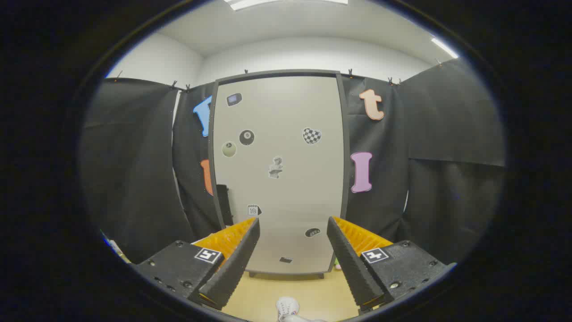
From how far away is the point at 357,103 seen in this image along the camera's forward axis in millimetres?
930

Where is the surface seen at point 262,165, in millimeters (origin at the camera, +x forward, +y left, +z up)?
(373, 72, 3)

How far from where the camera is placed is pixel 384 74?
2.789 ft

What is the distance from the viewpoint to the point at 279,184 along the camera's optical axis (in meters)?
0.377

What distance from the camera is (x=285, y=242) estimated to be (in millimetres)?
402

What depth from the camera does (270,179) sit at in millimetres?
376

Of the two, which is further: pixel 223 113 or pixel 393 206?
pixel 393 206

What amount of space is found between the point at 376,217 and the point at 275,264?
96.1cm

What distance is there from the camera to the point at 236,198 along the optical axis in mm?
389

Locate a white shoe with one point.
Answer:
(286, 308)

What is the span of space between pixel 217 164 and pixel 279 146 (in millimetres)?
186

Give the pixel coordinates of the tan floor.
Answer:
(313, 290)

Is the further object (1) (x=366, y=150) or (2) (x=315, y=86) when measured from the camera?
(1) (x=366, y=150)

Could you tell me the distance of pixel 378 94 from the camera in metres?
0.888

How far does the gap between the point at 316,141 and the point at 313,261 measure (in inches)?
18.12

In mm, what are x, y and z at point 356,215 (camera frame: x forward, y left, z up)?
(1032, -533, -450)

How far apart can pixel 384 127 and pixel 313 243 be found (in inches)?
40.90

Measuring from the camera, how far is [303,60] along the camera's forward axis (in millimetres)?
960
